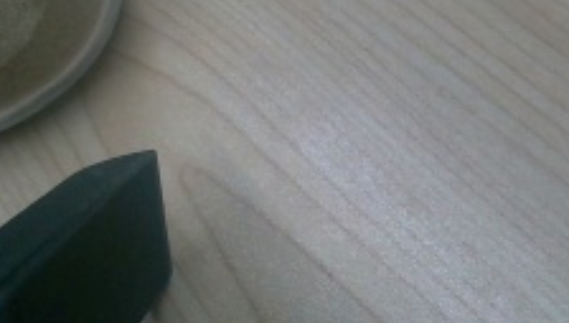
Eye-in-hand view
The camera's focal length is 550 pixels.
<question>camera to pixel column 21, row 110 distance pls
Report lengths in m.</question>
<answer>0.150 m.</answer>
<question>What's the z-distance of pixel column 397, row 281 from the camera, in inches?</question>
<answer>5.1 in.</answer>
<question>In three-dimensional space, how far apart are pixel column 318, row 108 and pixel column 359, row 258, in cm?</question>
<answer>4.2 cm.</answer>
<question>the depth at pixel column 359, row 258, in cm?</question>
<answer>13.3 cm.</answer>
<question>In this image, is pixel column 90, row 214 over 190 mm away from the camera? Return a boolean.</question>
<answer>False</answer>
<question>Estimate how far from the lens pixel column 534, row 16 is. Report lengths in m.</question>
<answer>0.152 m.</answer>
